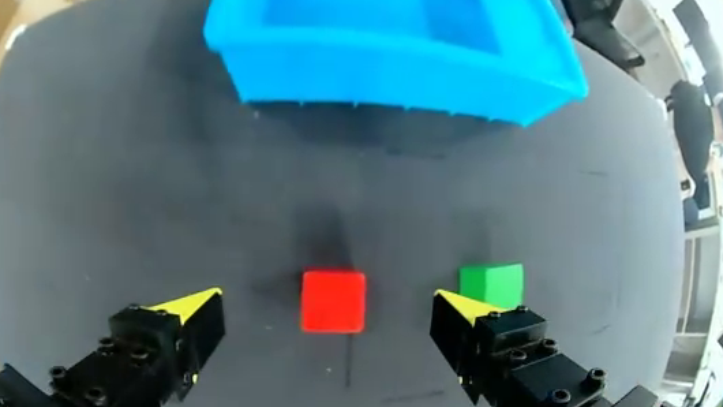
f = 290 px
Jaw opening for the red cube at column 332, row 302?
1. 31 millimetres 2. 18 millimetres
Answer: 1
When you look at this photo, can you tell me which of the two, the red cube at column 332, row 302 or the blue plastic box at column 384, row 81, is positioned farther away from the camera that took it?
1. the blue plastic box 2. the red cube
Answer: 1
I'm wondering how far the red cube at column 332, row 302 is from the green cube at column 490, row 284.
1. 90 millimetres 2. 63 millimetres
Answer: 1
